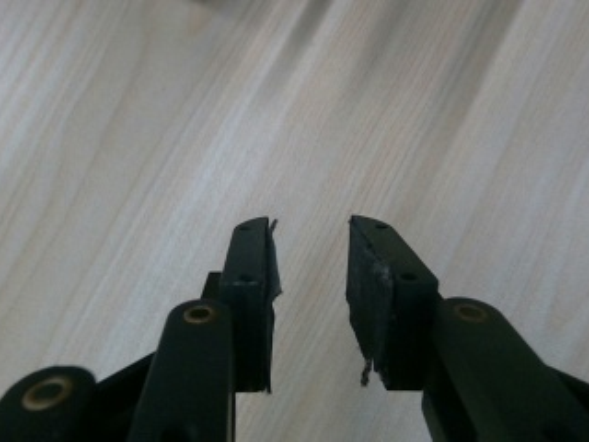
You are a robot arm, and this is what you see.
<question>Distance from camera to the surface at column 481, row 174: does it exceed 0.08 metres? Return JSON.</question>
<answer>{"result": true}</answer>
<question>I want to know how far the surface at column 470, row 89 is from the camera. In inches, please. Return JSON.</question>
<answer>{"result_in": 6.3}</answer>
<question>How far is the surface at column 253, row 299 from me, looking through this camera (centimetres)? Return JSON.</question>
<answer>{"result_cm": 7.5}</answer>
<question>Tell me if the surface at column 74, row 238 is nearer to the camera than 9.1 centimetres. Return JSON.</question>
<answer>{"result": false}</answer>
